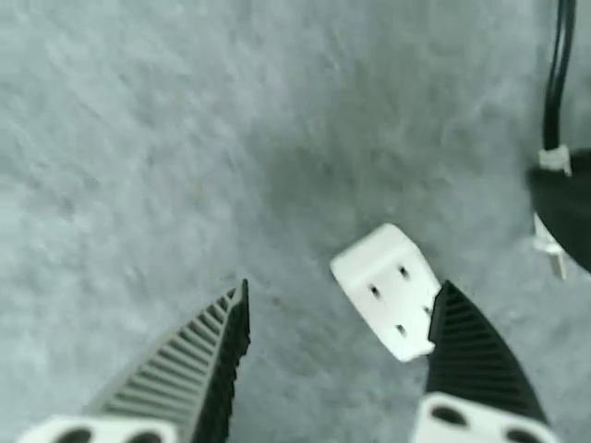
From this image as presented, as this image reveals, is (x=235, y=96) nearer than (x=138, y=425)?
No

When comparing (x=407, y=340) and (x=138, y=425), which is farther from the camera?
(x=407, y=340)

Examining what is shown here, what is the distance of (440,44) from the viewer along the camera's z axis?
0.472 ft

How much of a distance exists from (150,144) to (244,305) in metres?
0.075

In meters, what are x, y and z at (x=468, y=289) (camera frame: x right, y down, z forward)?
(0.079, 0.030, 0.182)

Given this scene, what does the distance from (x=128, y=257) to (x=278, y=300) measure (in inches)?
2.54

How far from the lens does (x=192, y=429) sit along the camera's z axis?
7.4 cm

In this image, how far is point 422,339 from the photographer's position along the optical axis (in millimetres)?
174

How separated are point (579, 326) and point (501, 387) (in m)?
0.147

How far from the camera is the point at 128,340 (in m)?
0.187

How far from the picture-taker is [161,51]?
0.142 meters

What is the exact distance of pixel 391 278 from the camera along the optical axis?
0.533ft

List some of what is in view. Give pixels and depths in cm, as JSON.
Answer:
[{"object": "white outlet socket block", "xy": [386, 291], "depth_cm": 16.5}]

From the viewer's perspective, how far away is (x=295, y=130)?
0.502 ft

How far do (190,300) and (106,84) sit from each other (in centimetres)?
9.1

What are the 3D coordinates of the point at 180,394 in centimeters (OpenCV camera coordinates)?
(-2.1, 3.4, 8.2)

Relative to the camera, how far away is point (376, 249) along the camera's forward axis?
164 mm
